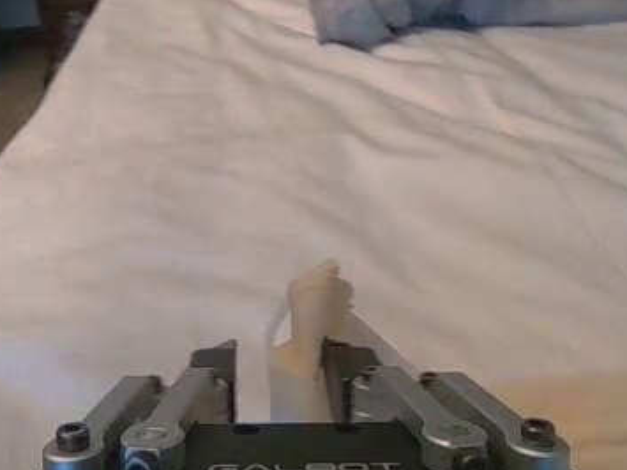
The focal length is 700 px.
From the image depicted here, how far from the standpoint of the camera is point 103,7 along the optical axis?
40.92 inches

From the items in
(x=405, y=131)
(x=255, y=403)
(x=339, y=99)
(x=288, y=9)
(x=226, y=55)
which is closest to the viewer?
(x=255, y=403)

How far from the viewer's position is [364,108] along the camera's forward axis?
23.85 inches

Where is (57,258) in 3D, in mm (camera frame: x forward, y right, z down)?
(421, -159, 15)

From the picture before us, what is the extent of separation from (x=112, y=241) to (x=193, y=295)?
82 mm

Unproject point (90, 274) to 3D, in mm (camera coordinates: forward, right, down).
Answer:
(404, -131, 23)

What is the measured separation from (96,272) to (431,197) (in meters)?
0.220

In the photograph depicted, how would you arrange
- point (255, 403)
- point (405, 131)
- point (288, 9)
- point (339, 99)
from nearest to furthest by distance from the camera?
point (255, 403) < point (405, 131) < point (339, 99) < point (288, 9)

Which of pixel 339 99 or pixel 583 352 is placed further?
pixel 339 99

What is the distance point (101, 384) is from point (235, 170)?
21.8 cm

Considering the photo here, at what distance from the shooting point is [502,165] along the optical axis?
1.601 feet

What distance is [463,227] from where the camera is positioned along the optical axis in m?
0.441

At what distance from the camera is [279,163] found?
0.516 meters

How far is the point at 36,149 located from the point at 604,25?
63.1 centimetres

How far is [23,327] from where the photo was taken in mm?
368

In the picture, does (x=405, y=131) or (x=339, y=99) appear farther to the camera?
(x=339, y=99)

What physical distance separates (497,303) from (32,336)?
248 millimetres

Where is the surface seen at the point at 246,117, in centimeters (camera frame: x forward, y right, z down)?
(60.5, -5.9, -10.3)

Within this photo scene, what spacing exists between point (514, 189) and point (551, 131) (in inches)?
4.03

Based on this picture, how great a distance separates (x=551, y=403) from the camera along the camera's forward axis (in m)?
0.314

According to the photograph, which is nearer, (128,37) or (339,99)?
(339,99)

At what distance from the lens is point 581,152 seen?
1.667 feet

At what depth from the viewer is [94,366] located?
34.1 cm
